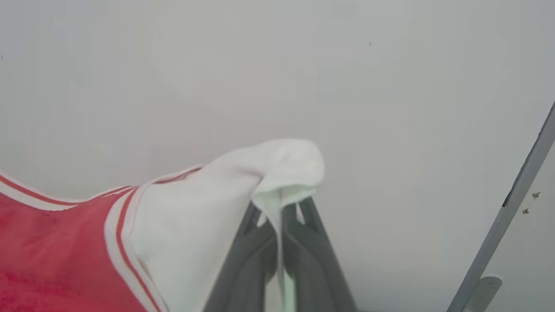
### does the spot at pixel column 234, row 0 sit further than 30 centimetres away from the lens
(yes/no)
yes

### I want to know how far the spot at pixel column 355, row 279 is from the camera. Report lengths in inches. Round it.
25

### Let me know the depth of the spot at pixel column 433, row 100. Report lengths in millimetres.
419

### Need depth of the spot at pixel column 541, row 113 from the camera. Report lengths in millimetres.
409

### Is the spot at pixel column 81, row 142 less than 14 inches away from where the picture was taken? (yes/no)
no

